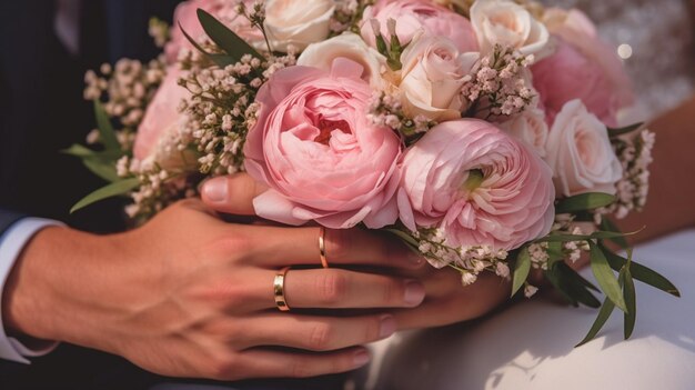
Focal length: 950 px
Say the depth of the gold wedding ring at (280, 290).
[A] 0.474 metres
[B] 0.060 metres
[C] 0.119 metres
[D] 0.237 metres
A
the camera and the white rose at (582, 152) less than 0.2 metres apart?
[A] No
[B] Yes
A
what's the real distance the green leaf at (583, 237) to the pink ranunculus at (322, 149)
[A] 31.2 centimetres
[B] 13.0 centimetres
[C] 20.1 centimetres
B
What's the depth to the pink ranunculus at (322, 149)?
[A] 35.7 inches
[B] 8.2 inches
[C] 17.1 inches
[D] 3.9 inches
C
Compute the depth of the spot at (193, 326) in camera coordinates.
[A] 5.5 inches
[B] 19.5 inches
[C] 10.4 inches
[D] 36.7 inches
B
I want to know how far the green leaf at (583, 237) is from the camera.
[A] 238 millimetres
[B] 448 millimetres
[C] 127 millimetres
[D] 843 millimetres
B
